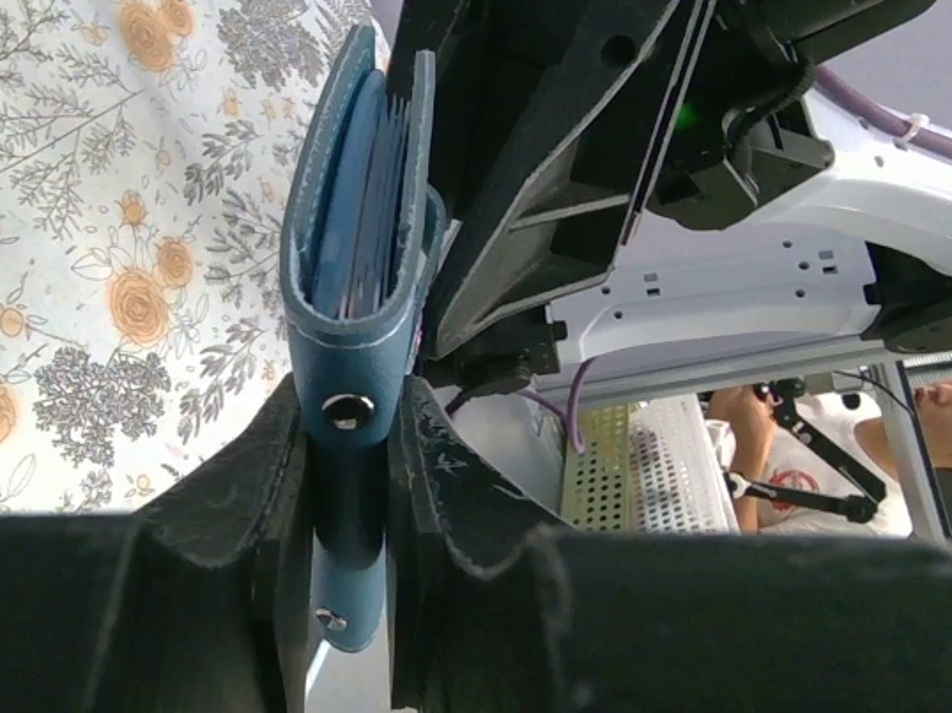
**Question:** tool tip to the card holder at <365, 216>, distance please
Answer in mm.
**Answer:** 50 mm

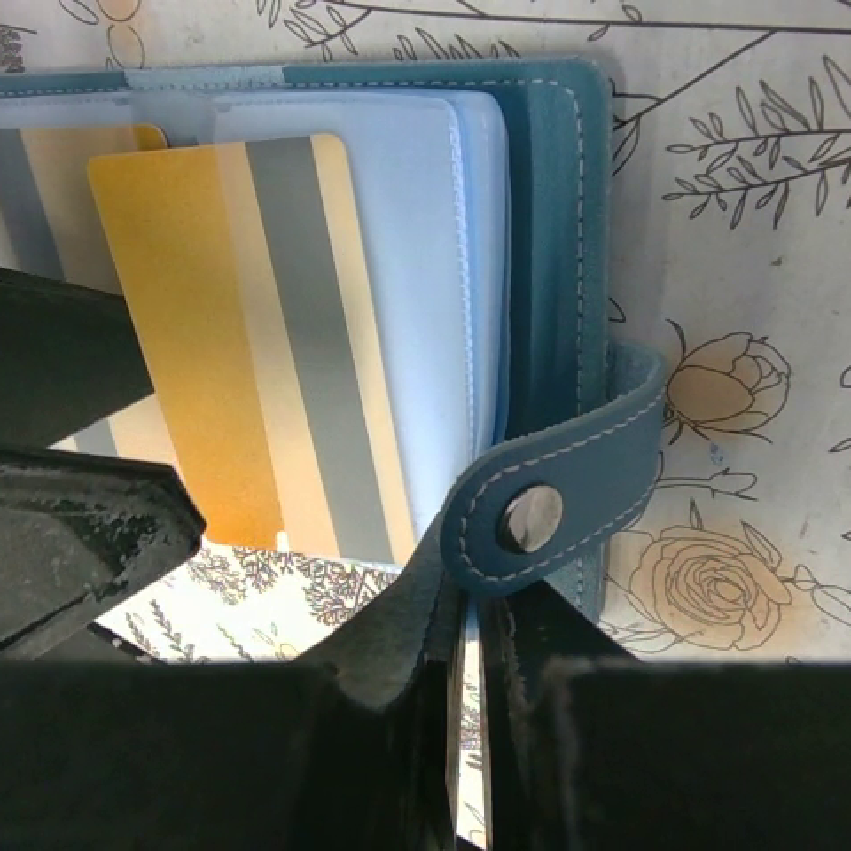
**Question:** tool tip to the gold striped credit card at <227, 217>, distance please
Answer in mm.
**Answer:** 72 mm

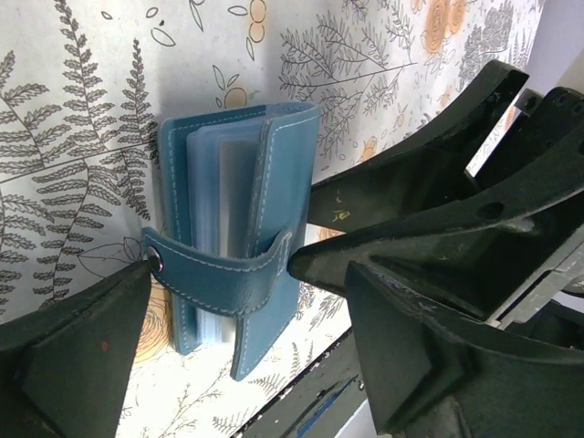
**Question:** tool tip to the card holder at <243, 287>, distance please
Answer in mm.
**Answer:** 19 mm

